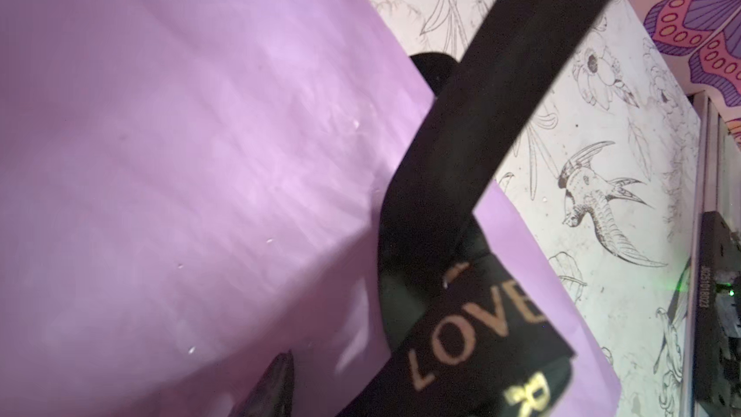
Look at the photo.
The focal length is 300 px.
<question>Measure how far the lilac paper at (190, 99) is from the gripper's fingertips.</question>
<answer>About 91 mm.</answer>
